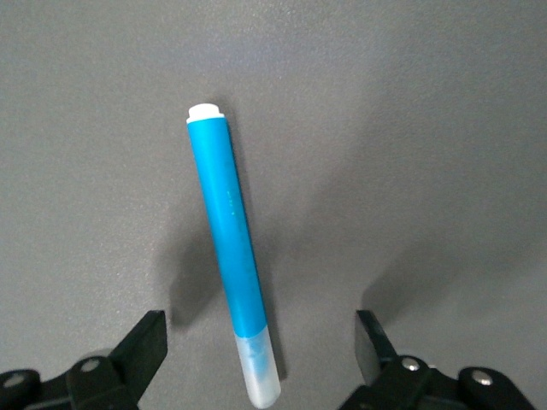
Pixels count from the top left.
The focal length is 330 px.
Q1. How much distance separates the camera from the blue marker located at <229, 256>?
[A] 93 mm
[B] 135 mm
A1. [B] 135 mm

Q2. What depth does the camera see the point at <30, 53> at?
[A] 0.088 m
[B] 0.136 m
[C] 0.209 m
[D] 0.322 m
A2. [B] 0.136 m

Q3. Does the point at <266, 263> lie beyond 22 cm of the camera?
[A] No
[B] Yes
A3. [A] No

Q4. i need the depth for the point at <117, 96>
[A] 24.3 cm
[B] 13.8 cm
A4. [B] 13.8 cm

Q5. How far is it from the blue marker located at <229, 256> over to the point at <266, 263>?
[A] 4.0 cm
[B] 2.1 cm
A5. [B] 2.1 cm

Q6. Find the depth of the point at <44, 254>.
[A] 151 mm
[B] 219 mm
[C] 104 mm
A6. [A] 151 mm

